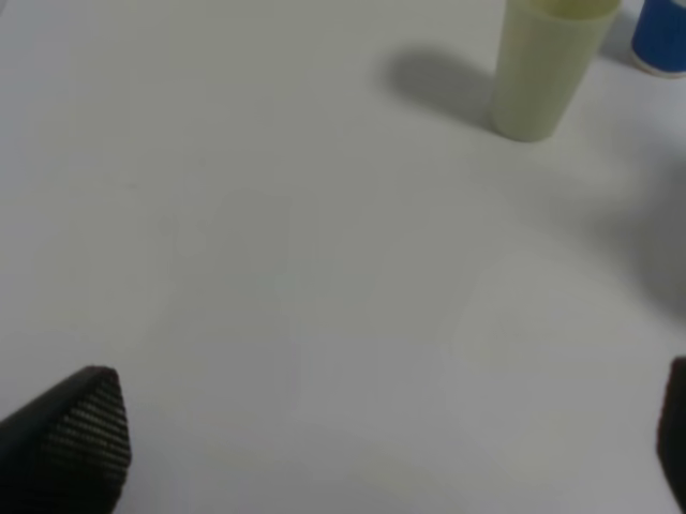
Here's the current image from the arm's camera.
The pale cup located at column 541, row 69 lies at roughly 37.7 centimeters from the camera.
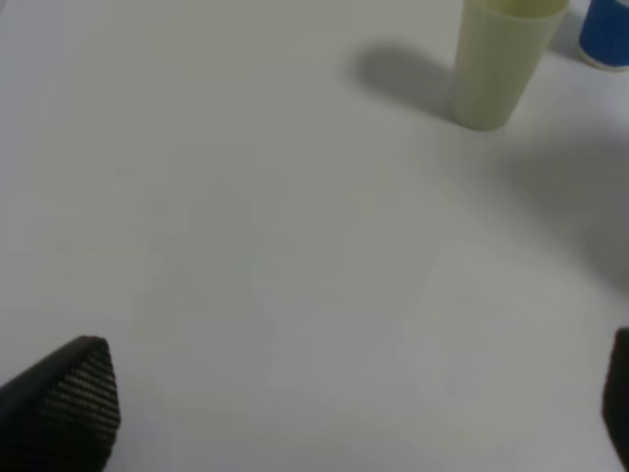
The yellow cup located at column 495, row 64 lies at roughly 37.8 centimeters from the camera.
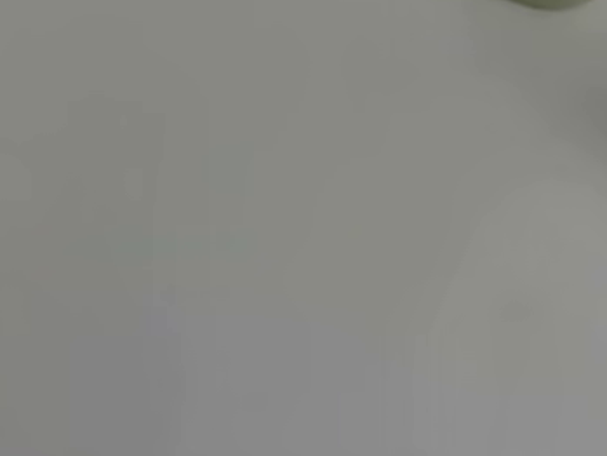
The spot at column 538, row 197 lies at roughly 39.0 centimeters from the camera.
